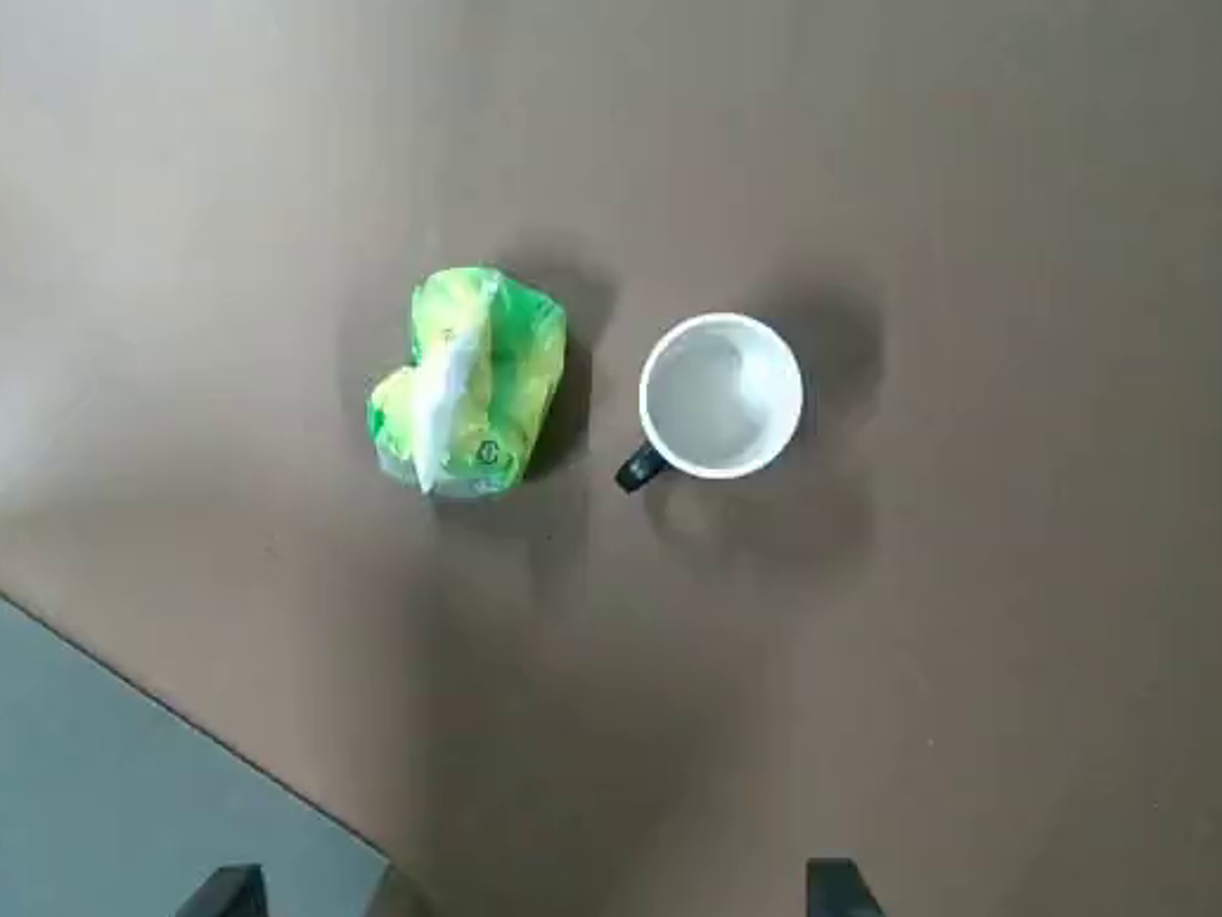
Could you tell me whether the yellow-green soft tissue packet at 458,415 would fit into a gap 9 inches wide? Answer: yes
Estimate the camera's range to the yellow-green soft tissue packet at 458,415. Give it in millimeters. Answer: 539 millimeters
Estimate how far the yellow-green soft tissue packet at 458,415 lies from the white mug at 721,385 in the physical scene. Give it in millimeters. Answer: 182 millimeters
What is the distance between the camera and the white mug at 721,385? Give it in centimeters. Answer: 61.2 centimeters
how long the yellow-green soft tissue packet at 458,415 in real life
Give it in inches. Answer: 5.5 inches
